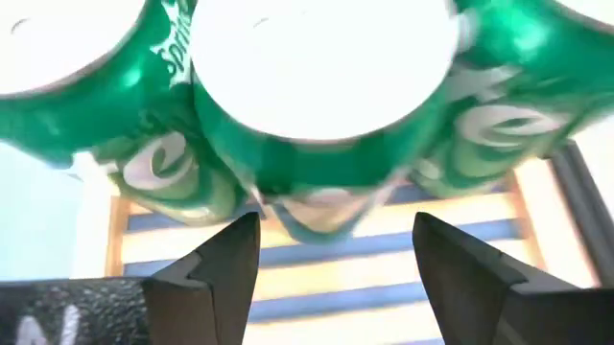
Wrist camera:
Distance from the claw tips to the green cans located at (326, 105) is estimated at 2.3 in.
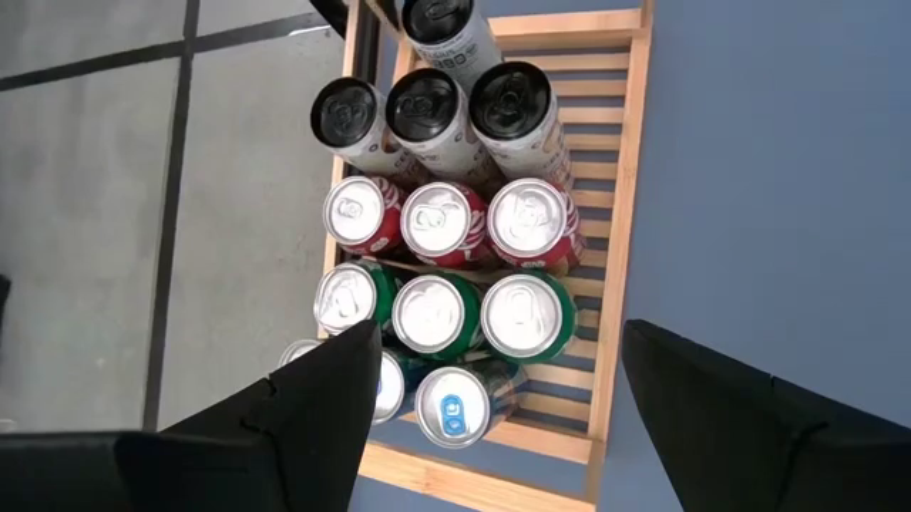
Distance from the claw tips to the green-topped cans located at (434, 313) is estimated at 8.3 in.
